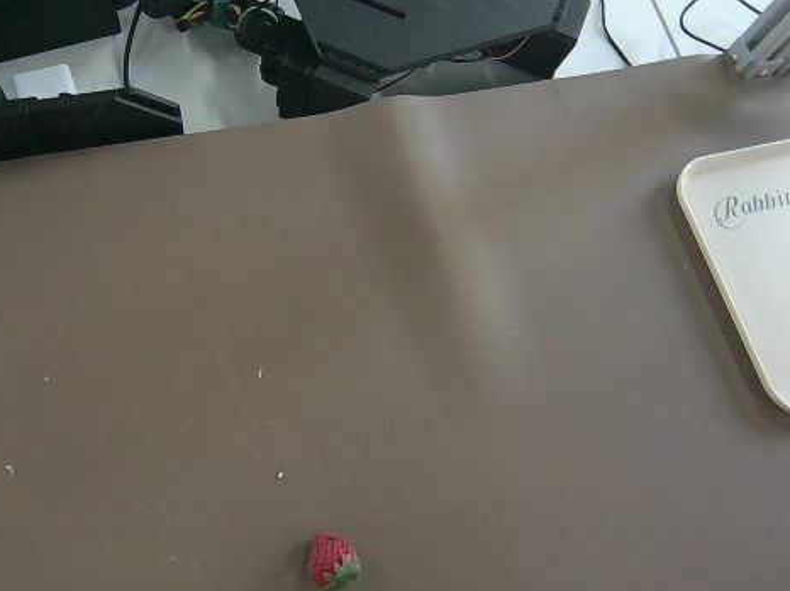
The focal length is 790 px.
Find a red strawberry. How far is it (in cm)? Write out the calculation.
Position in the image: (334, 564)
Edge pixels: (311, 541), (350, 581)
Size in the image = √((350 - 311)² + (581 - 541)²) = 56 px
True size ≈ 3.6 cm
Distance from the camera = focal length × true size / size in the image = 790 × 3.6 / 56 = 50.8 cm
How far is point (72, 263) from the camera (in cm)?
58.0
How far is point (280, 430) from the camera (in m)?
0.547
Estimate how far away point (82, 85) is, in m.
0.751
